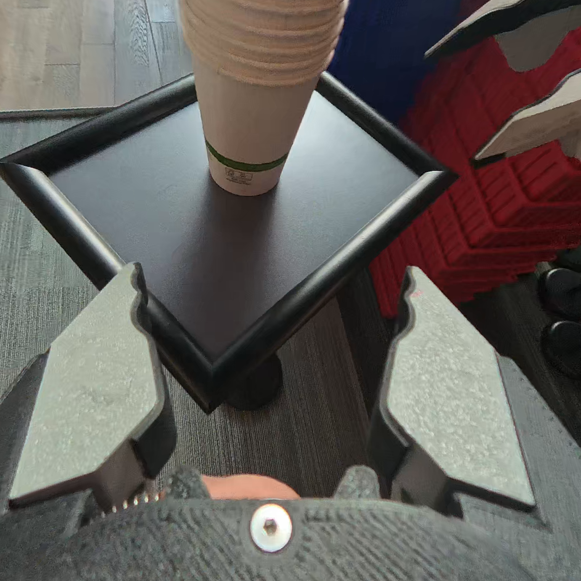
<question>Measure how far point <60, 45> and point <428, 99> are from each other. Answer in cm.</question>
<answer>Around 187.6 centimeters, point to point.</answer>
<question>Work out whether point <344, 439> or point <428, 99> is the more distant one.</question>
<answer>Point <344, 439> sits farther back.</answer>
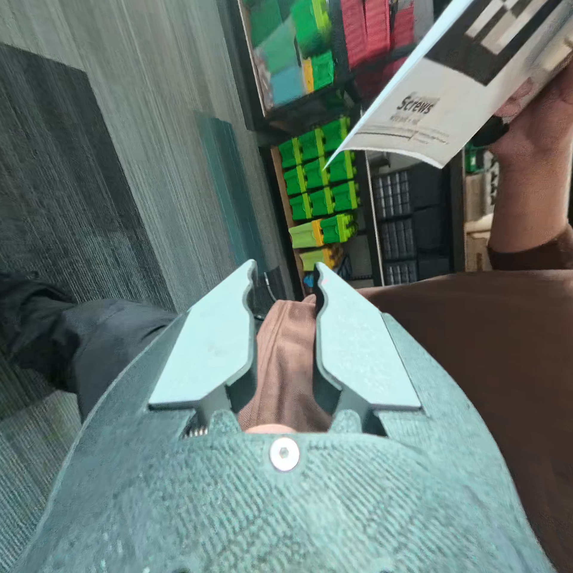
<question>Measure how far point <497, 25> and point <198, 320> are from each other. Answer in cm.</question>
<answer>Around 29.8 centimeters, point to point.</answer>
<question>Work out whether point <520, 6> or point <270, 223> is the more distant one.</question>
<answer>Point <270, 223> sits farther back.</answer>
